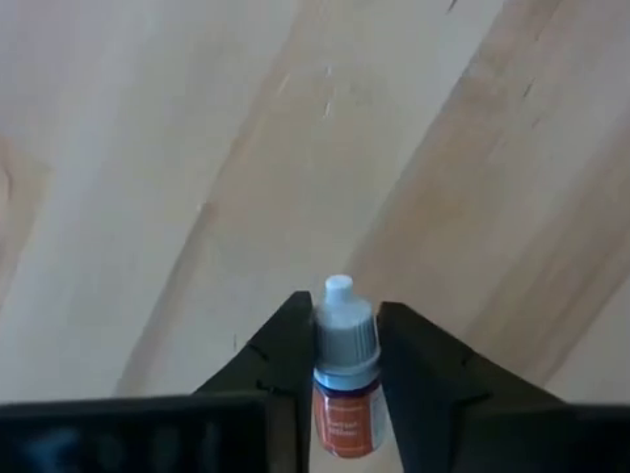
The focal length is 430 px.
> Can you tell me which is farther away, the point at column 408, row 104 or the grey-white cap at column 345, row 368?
the point at column 408, row 104
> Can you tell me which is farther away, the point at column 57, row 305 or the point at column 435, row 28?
the point at column 57, row 305
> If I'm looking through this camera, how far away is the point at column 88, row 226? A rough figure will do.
5 inches
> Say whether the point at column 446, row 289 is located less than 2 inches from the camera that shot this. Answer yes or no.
no
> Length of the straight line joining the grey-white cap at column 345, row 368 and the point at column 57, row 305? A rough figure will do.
4 inches
